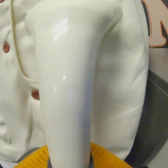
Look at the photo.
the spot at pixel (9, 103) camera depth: 167 mm
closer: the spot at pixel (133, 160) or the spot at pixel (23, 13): the spot at pixel (23, 13)
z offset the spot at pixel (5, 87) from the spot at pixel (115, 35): 37 mm
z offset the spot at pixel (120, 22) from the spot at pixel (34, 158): 29 mm
